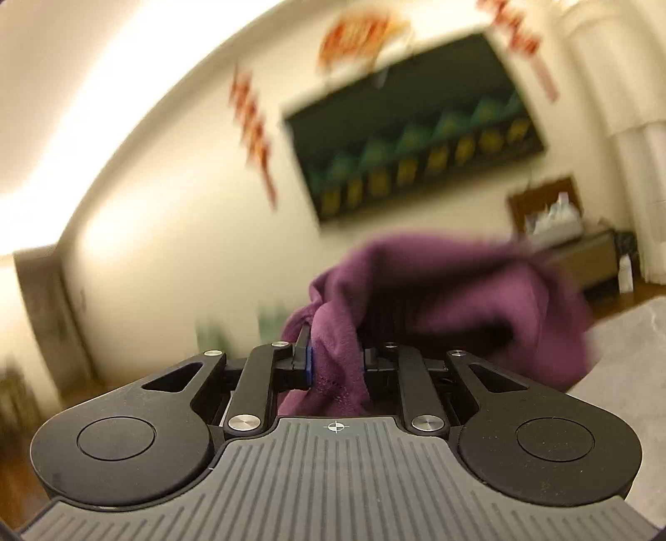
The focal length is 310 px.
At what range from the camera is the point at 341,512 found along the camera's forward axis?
39 mm

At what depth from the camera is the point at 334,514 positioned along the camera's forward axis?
0.04 m

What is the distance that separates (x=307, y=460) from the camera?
50mm
